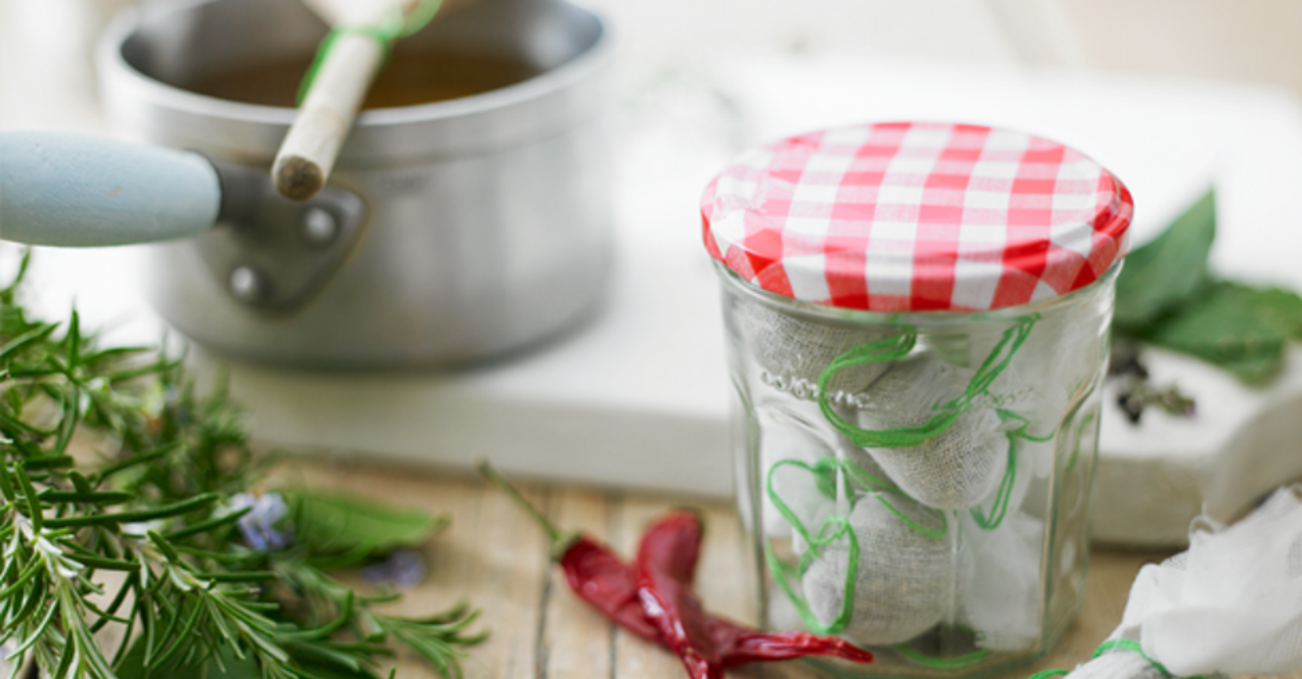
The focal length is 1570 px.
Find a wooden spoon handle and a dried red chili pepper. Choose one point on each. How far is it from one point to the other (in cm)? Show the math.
Wooden spoon handle: at (326, 116), depth ≈ 34.6 cm
Dried red chili pepper: at (724, 632), depth ≈ 33.9 cm
Offset in the image plane ≈ 14.2 cm
Depth offset = 34.6 − 33.9 = 0.7 cm
Straight-line distance = √(offset in the image plane² + depth offset²) = √(14.2² + 0.7²) = 14.2 cm
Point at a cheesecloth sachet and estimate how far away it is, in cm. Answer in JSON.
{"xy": [932, 418], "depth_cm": 29.7}
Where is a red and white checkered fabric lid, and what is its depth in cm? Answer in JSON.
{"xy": [918, 219], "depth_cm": 29.5}
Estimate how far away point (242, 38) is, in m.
0.462
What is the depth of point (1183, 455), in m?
0.359
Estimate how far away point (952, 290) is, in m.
0.280
